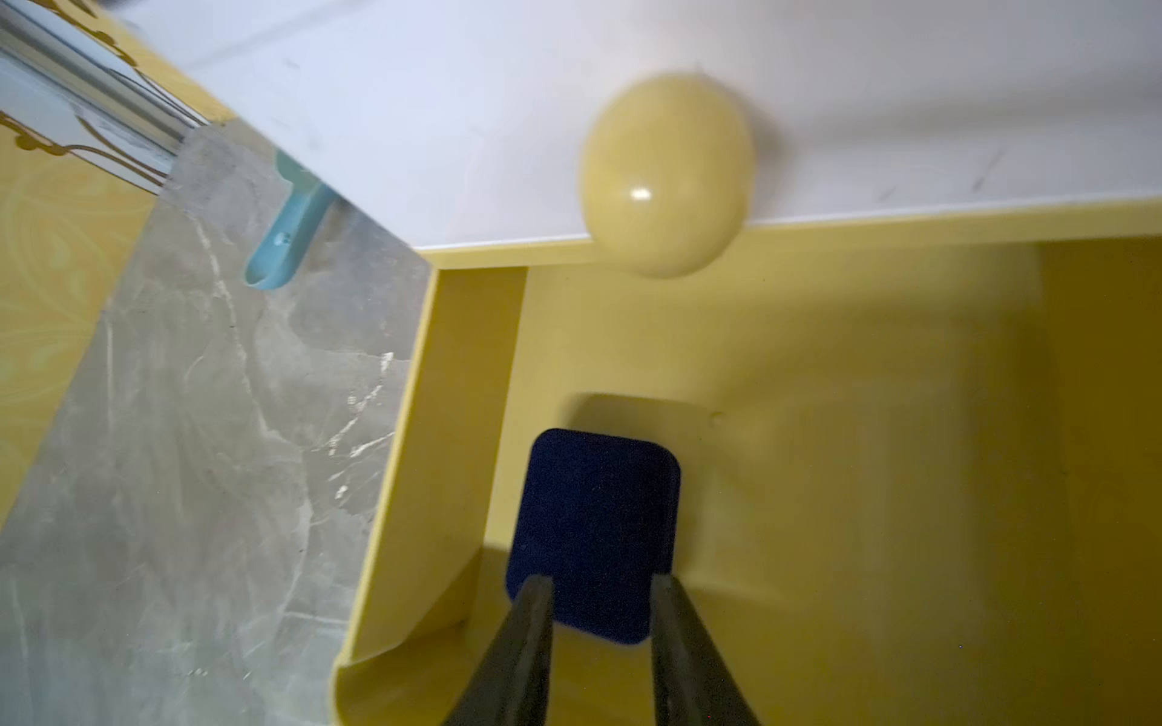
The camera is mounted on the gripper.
[request] Find the true width of the yellowish knob. [mm]
[reply] 26mm.
